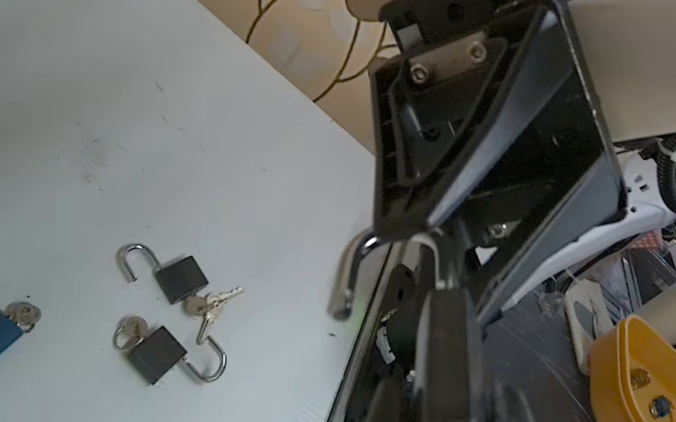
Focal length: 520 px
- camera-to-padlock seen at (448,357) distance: 9cm
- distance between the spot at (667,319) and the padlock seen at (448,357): 90cm
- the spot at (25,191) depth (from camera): 47cm
